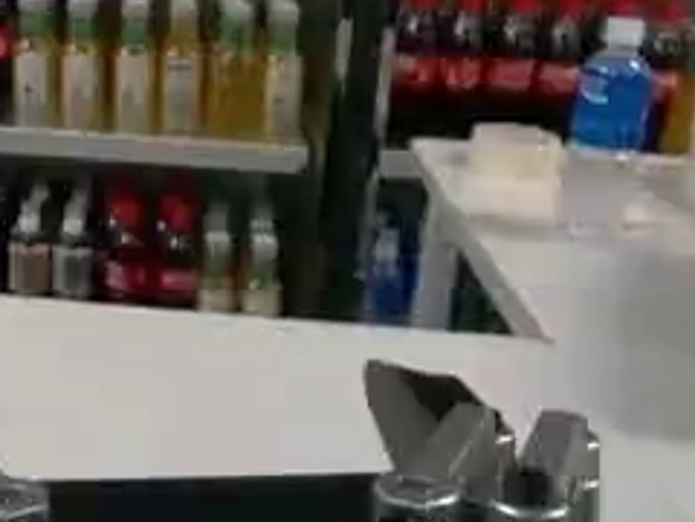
- Determine whether the spot at pixel (667,282) is positioned farther from the camera than the spot at pixel (218,62).
- no
- What is the depth value of the spot at pixel (340,192)?
- about 1.33 m
- What is the direct line distance between the spot at pixel (340,192) and the spot at pixel (667,282)?
- about 0.54 m
- camera-to-spot at pixel (441,71) minus camera-to-spot at pixel (50,416)?
- about 0.87 m
- What distance is there between the spot at pixel (218,62) and the spot at pixel (215,207)?
- about 0.26 m
